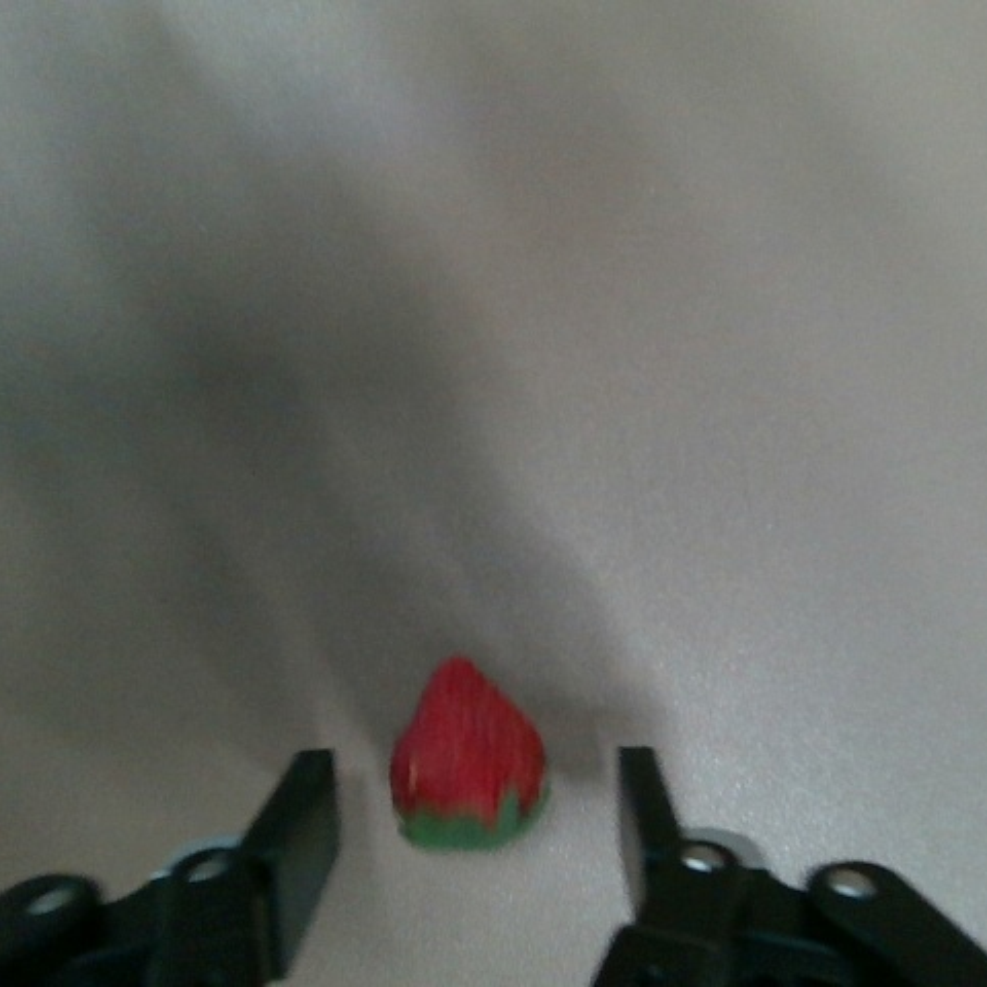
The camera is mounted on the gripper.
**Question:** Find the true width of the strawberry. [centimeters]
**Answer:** 3.0 centimeters

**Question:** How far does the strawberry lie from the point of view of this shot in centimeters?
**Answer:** 14.6 centimeters

